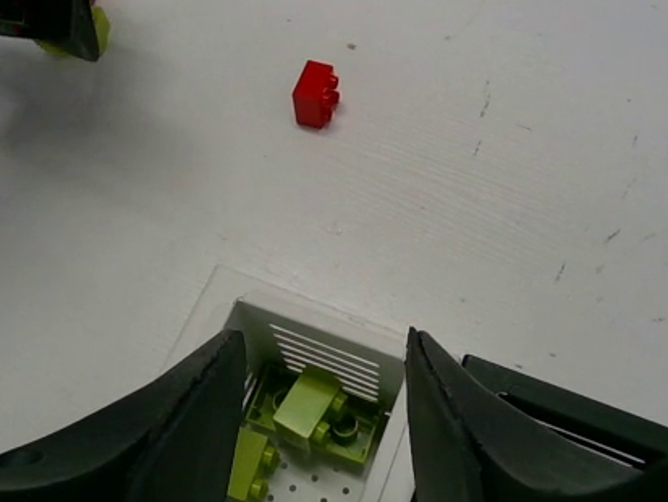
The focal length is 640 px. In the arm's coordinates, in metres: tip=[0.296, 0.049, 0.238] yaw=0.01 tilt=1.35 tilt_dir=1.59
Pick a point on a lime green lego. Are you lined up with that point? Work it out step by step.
Lime green lego: at (256, 460)
Spot straight below the gripper: (347, 479)
Gap right in the image ≈ -0.043 m
Gap up in the image ≈ 0.003 m
Image right, in the arm's axes = (cos(yaw), sin(yaw)) = (cos(0.01), sin(0.01)) = (1.000, 0.010)
Image up, in the arm's axes = (-sin(yaw), cos(yaw)) = (-0.010, 1.000)
Move = gap right × image right + gap up × image up = -0.043 × (1.000, 0.010) + 0.003 × (-0.010, 1.000) = (-0.043, 0.003) m
New position = tip + move = (0.296, 0.049) + (-0.043, 0.003) = (0.253, 0.052) m
Distance to move = √((-0.043)² + 0.003²) = 0.043 m
Lined up (within 0.02 m)? 0.043 ≥ 0.02, so no
